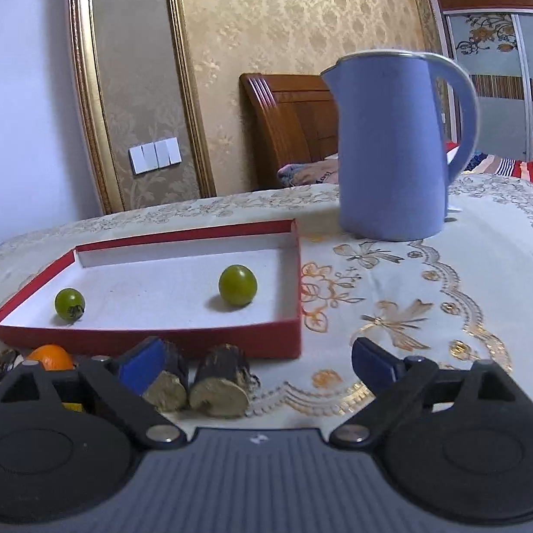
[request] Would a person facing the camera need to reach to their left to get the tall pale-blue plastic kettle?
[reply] yes
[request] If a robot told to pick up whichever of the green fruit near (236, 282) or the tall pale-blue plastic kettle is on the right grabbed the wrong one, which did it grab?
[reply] the green fruit
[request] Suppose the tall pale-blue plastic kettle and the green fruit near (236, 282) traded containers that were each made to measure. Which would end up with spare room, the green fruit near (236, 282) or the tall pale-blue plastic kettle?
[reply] the green fruit
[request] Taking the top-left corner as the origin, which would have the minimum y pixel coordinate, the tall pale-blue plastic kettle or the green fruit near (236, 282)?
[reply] the tall pale-blue plastic kettle
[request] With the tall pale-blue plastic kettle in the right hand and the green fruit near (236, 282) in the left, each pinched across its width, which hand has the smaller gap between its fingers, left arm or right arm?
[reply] left arm
